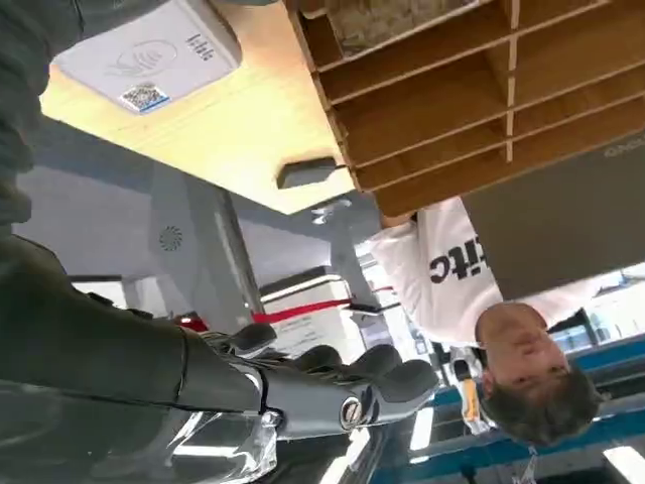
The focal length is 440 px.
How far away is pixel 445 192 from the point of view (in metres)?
0.311

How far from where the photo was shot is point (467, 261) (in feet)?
3.235

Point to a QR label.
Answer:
(143, 97)

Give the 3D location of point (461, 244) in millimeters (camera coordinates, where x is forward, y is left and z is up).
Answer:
(993, -316, -6)

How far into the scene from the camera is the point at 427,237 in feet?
3.389

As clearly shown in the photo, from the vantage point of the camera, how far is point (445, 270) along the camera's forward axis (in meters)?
1.008

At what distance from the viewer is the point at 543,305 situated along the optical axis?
0.916 metres

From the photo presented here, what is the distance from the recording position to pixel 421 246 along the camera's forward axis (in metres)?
1.046

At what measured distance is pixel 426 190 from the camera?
0.313 m

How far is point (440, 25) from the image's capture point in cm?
22.9
